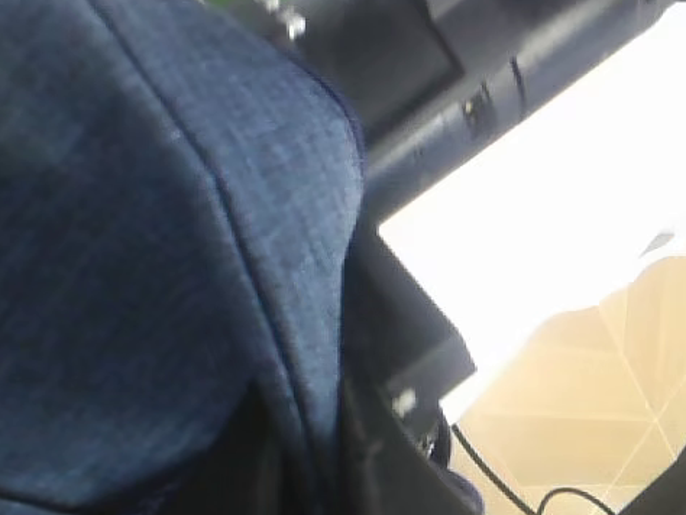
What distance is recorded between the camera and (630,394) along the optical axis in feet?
5.601

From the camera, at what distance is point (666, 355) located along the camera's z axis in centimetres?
177.7

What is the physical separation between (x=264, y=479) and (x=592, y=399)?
167.3 cm

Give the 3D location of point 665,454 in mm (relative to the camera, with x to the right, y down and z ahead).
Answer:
(764, 469, 1781)

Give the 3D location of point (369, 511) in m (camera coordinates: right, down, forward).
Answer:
(0.003, 0.027, 0.078)

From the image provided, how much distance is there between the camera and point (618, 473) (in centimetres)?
169.4

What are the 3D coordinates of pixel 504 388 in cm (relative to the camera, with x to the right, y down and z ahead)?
(32.6, 26.5, 148.5)

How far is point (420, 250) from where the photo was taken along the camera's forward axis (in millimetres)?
409

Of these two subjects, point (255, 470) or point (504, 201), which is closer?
point (255, 470)

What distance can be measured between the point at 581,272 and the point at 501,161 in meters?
0.099

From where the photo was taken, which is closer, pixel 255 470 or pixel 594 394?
pixel 255 470

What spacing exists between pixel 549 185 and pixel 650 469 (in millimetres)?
1520

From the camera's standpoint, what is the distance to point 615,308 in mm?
1660

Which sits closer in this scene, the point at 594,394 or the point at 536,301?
the point at 536,301

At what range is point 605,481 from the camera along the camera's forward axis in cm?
166.9

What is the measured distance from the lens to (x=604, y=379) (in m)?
1.653

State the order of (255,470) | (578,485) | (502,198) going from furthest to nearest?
(578,485) → (502,198) → (255,470)

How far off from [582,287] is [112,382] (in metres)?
0.413

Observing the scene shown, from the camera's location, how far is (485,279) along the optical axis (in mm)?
437

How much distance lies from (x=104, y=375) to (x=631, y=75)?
47.3 centimetres

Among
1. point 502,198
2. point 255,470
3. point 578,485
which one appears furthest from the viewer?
point 578,485

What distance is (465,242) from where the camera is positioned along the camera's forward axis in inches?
16.81
